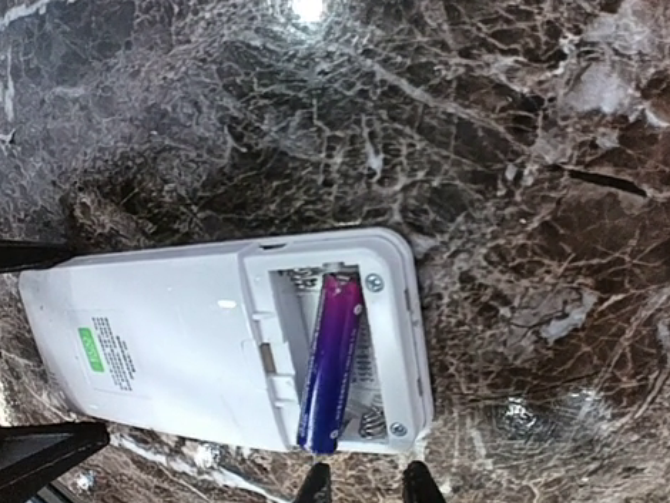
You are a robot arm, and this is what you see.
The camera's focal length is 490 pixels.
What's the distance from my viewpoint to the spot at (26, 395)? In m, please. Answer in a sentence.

The z-distance from the camera to the spot at (26, 395) is 0.204 m.

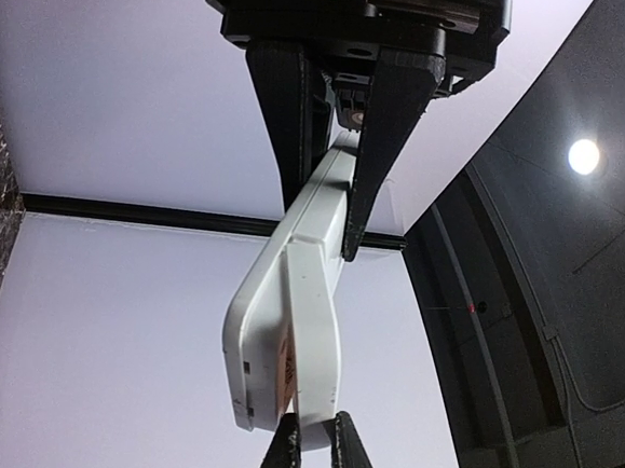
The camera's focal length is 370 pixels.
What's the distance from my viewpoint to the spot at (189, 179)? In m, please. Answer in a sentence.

The z-distance from the camera to the spot at (189, 179) is 0.722 m.

